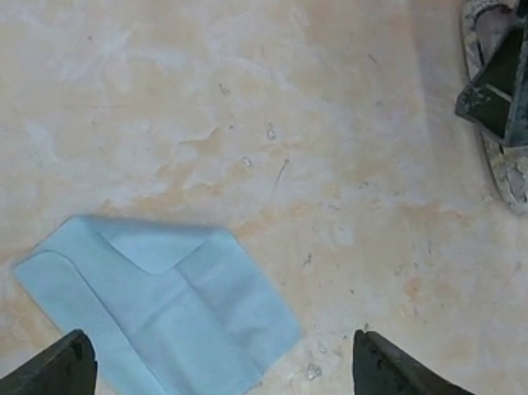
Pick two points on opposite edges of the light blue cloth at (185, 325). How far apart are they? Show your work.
True size ≈ 13.0 cm
Endpoints: (86, 217), (245, 391)
Apparent size = √((245 - 86)² + (391 - 217)²) = 236 px
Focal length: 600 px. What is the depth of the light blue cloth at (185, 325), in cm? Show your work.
Depth = focal length · true size / apparent size = 600 · 13.0 / 236 = 33.1 cm
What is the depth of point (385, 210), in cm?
37.3
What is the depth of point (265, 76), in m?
0.365
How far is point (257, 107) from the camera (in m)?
0.361
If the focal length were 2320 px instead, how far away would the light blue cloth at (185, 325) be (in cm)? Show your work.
Depth = focal length · true size / apparent size = 2320 · 13.0 / 236 = 127.8 cm
